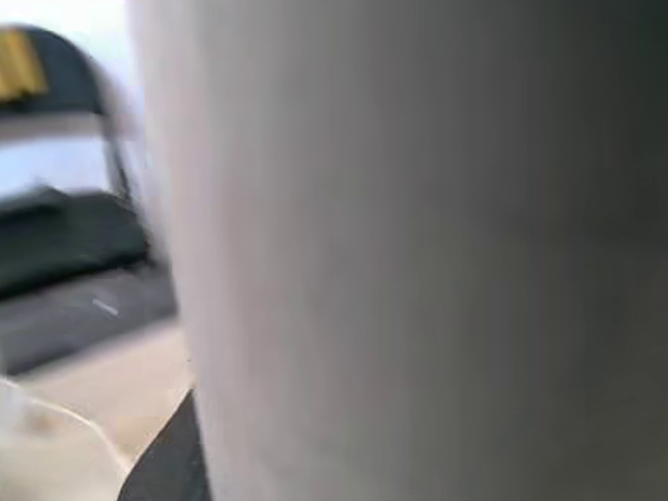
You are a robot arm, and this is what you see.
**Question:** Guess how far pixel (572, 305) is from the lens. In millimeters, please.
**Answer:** The camera is 48 mm from pixel (572, 305).

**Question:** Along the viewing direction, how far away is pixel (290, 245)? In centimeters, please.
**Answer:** Approximately 5 cm.

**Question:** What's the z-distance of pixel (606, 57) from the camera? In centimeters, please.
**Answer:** It's 4 cm away.

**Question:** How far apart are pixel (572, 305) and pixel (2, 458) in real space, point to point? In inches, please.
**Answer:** Roughly 14 in.

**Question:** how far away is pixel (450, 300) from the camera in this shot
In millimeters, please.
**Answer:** I'd estimate 49 mm.

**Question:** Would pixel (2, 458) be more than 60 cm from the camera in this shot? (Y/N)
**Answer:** N.

